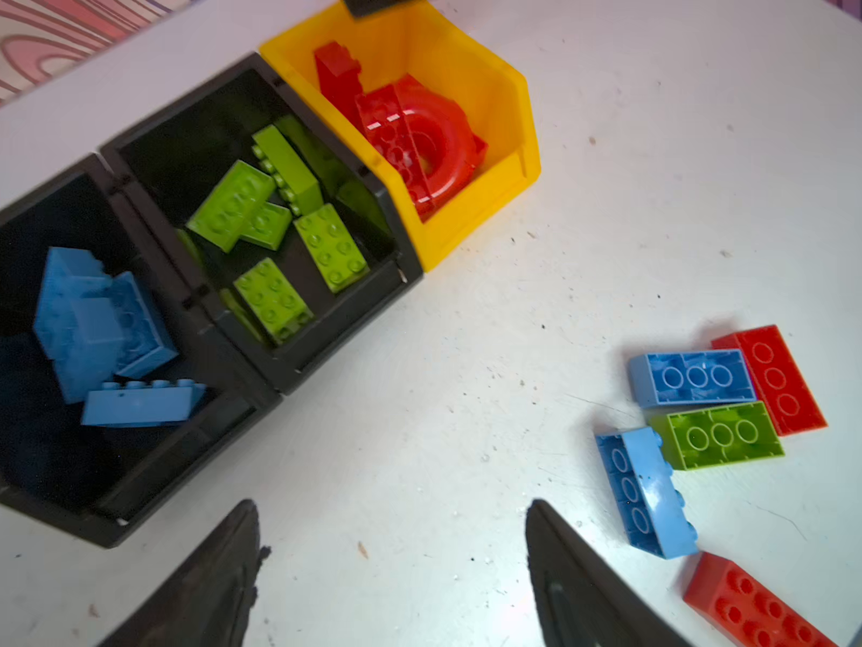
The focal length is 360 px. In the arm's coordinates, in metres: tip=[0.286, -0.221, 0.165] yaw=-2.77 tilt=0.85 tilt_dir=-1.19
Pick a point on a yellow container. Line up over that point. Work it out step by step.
Yellow container: at (401, 41)
Going straight down, the gripper lands at: (391, 497)
Gap right in the image ≈ 0.011 m
Gap up in the image ≈ 0.317 m
Image right, in the arm's axes = (cos(yaw), sin(yaw)) = (cos(-2.77), sin(-2.77)) = (-0.932, -0.363)
Image up, in the arm's axes = (-sin(yaw), cos(yaw)) = (0.363, -0.932)
Move = gap right · image right + gap up · image up = 0.011 · (-0.932, -0.363) + 0.317 · (0.363, -0.932) = (0.105, -0.299) m
Target = tip + move = (0.286, -0.221) + (0.105, -0.299) = (0.391, -0.520) m
Distance to move = √(0.105² + (-0.299)²) = 0.317 m
Already lined up (within 0.02 m)? 0.317 ≥ 0.02, so no
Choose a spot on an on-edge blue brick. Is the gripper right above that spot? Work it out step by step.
On-edge blue brick: at (660, 531)
Going straight down, the gripper lands at: (391, 497)
Gap right in the image ≈ 0.149 m
Gap up in the image ≈ -0.016 m
Image right, in the arm's axes = (cos(yaw), sin(yaw)) = (cos(-2.77), sin(-2.77)) = (-0.932, -0.363)
Image up, in the arm's axes = (-sin(yaw), cos(yaw)) = (0.363, -0.932)
Move = gap right · image right + gap up · image up = 0.149 · (-0.932, -0.363) + (-0.016) · (0.363, -0.932) = (-0.145, -0.039) m
Target = tip + move = (0.286, -0.221) + (-0.145, -0.039) = (0.141, -0.260) m
Distance to move = √((-0.145)² + (-0.039)²) = 0.150 m
Lined up (within 0.02 m)? 0.150 ≥ 0.02, so no
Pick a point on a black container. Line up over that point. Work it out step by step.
Black container: at (175, 153)
Going straight down, the gripper lands at: (391, 497)
Gap right in the image ≈ -0.149 m
Gap up in the image ≈ 0.207 m
Image right, in the arm's axes = (cos(yaw), sin(yaw)) = (cos(-2.77), sin(-2.77)) = (-0.932, -0.363)
Image up, in the arm's axes = (-sin(yaw), cos(yaw)) = (0.363, -0.932)
Move = gap right · image right + gap up · image up = -0.149 · (-0.932, -0.363) + 0.207 · (0.363, -0.932) = (0.214, -0.139) m
Target = tip + move = (0.286, -0.221) + (0.214, -0.139) = (0.500, -0.360) m
Distance to move = √(0.214² + (-0.139)²) = 0.255 m
Already lined up (within 0.02 m)? 0.255 ≥ 0.02, so no
